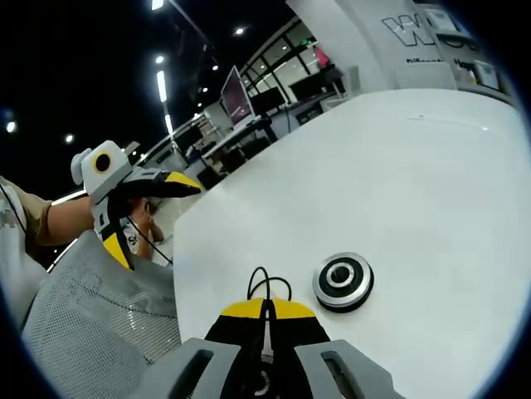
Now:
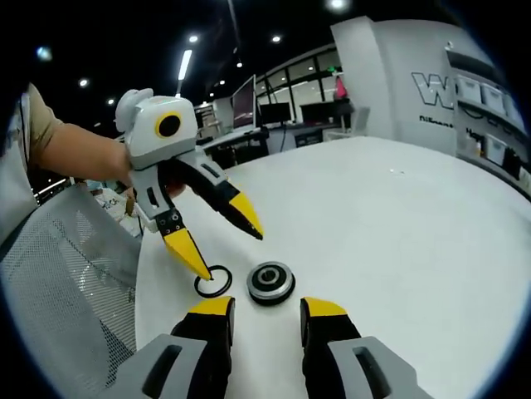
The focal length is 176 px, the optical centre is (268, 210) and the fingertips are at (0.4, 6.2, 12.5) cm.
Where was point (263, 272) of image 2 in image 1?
[332, 270]
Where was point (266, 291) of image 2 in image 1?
[343, 296]
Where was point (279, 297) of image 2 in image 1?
[359, 300]
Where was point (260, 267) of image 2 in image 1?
[327, 264]
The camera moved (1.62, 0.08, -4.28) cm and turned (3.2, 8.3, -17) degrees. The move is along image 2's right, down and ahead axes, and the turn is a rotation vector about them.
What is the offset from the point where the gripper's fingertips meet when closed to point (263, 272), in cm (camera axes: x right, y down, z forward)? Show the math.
Same point in image 1: (332, 270)
Lens distortion: too large to triangulate
Depth by eye ~ 15.3 cm
Right of the camera ~ -0.4 cm
Down from the camera ~ 5.6 cm
Offset = (right, down, depth) - fingertips = (-0.4, 5.6, 15.3) - (0.4, 6.2, 12.5) = (-0.8, -0.6, 2.8) cm
Between the fingers? no
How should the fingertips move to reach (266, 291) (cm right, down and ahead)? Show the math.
Same point in image 1: (343, 296)
Lens distortion: too large to triangulate
Depth by eye ~ 13.8 cm
Right of the camera ~ -0.1 cm
Down from the camera ~ 6.8 cm
Offset = (right, down, depth) - fingertips = (-0.1, 6.8, 13.8) - (0.4, 6.2, 12.5) = (-0.5, 0.6, 1.3) cm
Between the fingers? maybe
